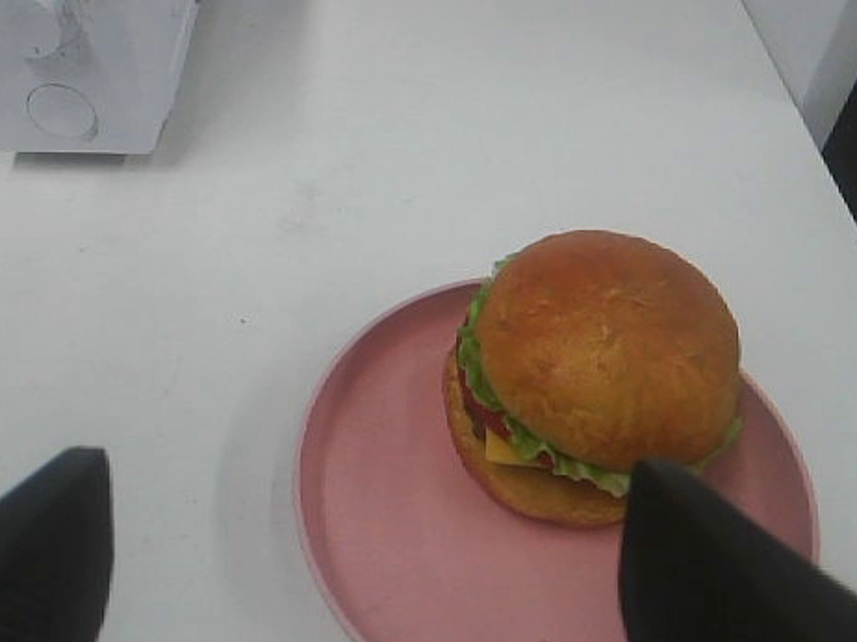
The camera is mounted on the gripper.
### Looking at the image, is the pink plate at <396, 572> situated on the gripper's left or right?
right

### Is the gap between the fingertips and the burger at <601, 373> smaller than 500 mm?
yes

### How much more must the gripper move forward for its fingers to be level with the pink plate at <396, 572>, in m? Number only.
0.19

